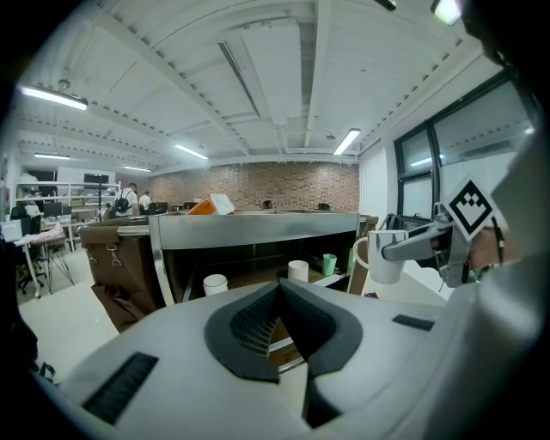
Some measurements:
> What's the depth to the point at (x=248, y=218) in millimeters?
321mm
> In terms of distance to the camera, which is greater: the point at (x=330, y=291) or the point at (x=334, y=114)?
the point at (x=334, y=114)
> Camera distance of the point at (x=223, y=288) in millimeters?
358mm
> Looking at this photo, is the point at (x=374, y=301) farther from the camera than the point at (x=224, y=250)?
no
